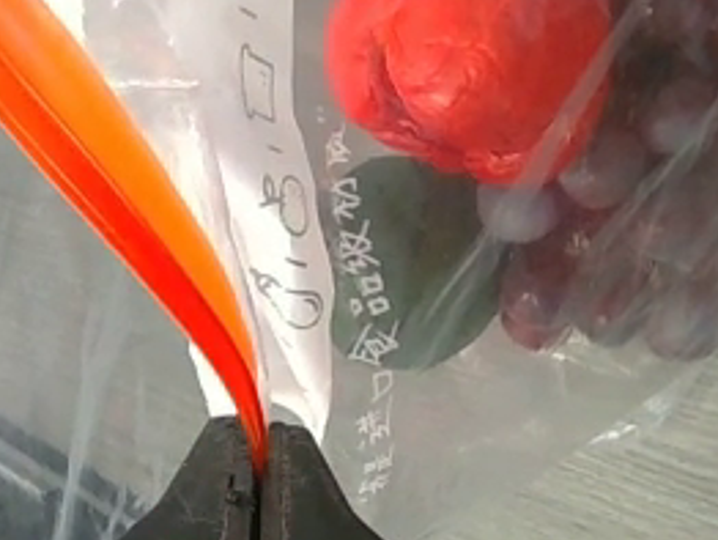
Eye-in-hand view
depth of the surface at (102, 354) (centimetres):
58.0
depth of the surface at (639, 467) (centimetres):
35.0
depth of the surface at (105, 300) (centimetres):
56.3
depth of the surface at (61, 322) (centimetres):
60.6
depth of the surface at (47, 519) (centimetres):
67.9
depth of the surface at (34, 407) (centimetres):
66.3
